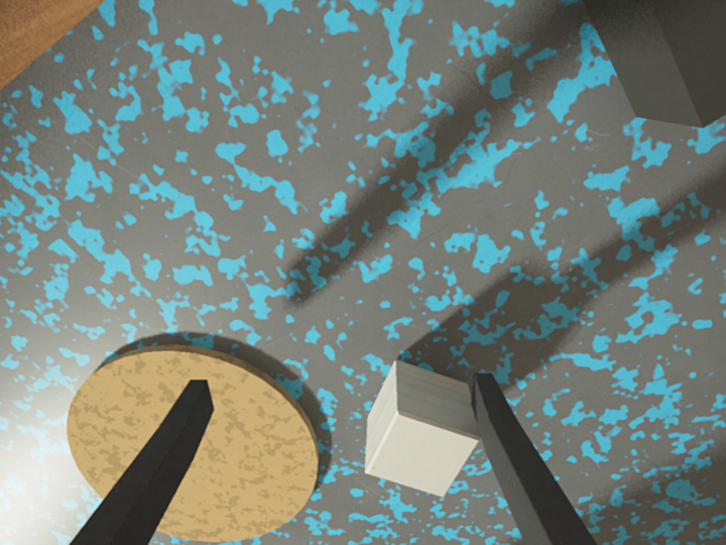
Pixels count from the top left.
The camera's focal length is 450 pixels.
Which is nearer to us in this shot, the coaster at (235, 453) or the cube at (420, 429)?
the cube
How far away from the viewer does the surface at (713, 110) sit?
around 4 inches
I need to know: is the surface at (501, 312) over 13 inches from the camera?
nope
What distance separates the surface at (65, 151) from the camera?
around 5 inches
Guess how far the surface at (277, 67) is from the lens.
around 5 inches
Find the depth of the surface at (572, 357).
around 6 inches
